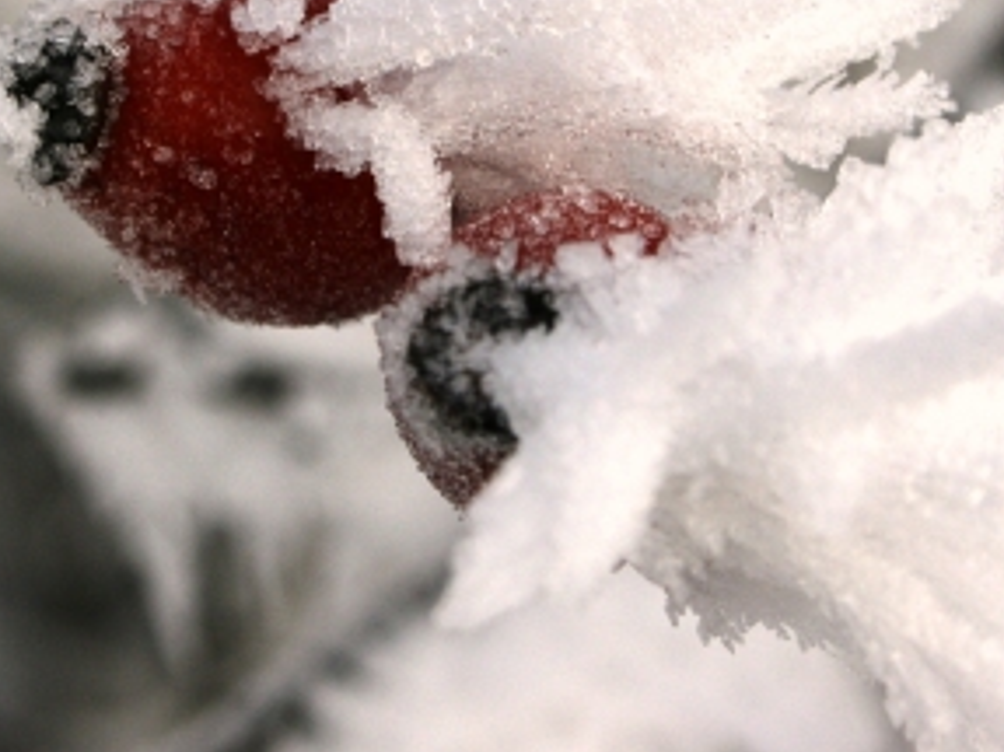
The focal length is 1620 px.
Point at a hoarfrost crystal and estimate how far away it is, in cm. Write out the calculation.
Pixel: (617, 64)
Endpoints: (295, 113), (953, 8)
Size in the image = √((953 - 295)² + (113 - 8)²) = 666 px
Actual size ≈ 2.3 cm
Depth = focal length × actual size / size in the image = 1620 × 2.3 / 666 = 5.6 cm
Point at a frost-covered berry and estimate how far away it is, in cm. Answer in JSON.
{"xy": [194, 134], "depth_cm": 5.5}
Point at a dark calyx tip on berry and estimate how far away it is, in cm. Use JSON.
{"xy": [463, 341], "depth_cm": 5.0}
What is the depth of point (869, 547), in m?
0.050
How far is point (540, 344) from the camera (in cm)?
4.8
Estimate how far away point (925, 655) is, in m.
0.051
